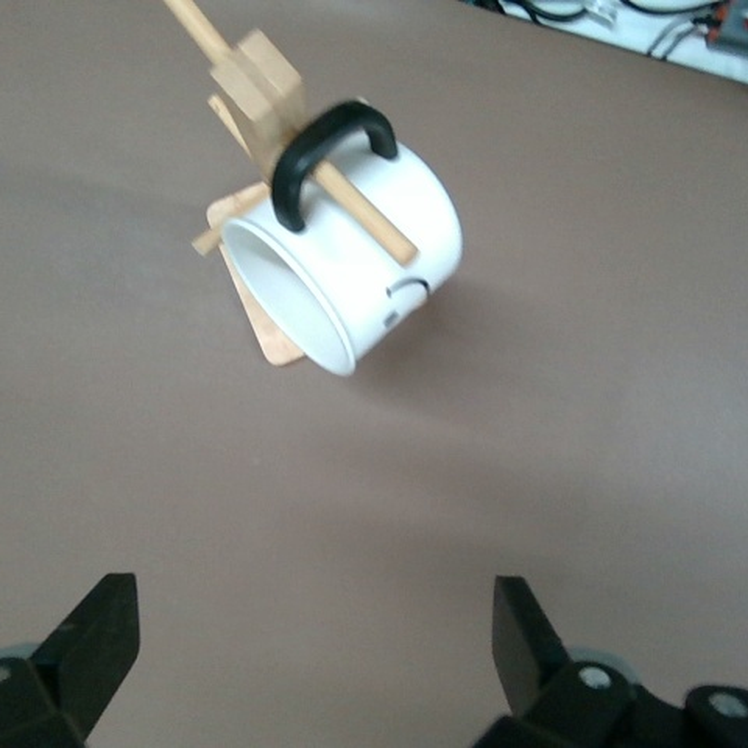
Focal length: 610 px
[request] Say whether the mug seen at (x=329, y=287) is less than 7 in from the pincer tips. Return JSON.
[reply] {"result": true}
